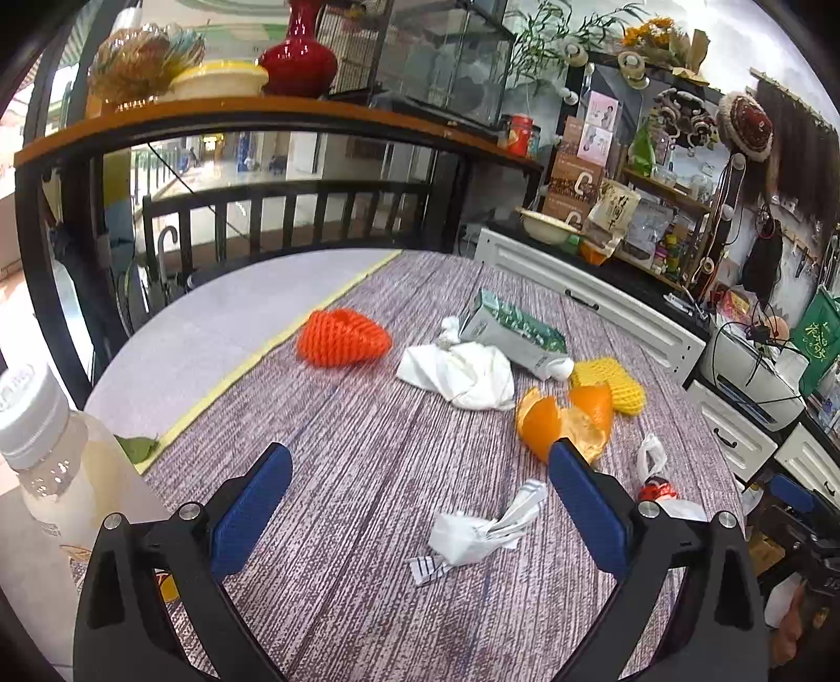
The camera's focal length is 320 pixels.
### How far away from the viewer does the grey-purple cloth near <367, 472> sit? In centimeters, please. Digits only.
21.7

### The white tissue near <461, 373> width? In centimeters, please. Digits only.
5.8

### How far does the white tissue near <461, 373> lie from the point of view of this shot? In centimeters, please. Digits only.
29.4

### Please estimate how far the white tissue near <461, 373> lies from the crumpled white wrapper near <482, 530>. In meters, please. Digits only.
0.153

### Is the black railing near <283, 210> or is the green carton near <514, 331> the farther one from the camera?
black railing

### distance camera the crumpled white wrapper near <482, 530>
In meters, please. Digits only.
0.169

